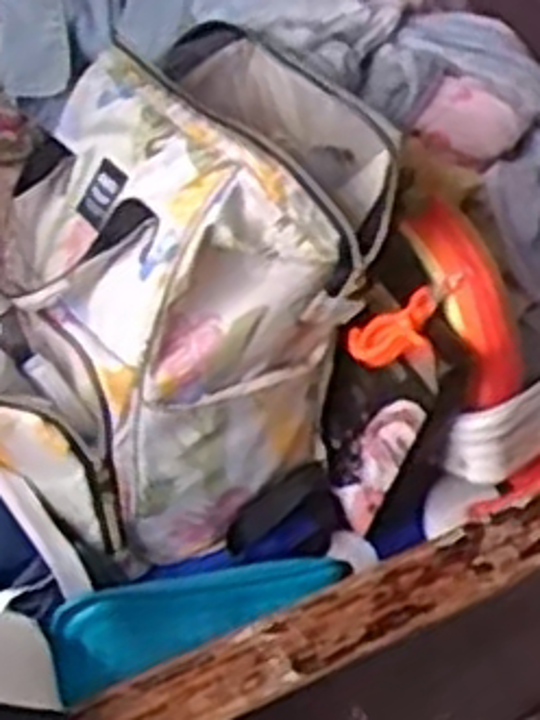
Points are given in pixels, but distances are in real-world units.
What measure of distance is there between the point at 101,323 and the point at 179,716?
29.2 centimetres

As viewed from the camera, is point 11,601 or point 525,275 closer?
point 11,601

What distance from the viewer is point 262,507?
105.8 cm

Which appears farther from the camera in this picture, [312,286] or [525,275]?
[525,275]

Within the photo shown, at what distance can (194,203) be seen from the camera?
928mm

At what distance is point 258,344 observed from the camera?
38.80 inches

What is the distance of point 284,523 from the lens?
1.060m

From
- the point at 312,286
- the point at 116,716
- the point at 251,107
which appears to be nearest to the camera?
the point at 116,716

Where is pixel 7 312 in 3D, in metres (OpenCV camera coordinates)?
(-0.213, -0.039, 1.072)

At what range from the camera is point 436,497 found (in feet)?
3.623

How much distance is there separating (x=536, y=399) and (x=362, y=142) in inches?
9.47

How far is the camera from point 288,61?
108.4cm

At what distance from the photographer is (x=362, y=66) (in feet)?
3.705

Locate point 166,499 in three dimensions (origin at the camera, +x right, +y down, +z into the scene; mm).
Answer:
(-80, 107, 1032)

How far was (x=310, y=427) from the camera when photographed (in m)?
1.076

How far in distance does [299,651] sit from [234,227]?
0.960 ft

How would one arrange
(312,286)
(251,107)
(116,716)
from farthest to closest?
(251,107), (312,286), (116,716)

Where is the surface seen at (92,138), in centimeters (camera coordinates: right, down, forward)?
(-13.8, -17.3, 102.3)

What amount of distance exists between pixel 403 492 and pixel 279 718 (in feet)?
0.638

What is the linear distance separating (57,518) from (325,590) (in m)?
0.222

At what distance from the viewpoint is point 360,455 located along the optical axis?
41.75 inches

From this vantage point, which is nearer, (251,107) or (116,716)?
(116,716)

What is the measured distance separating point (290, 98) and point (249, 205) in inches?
6.64
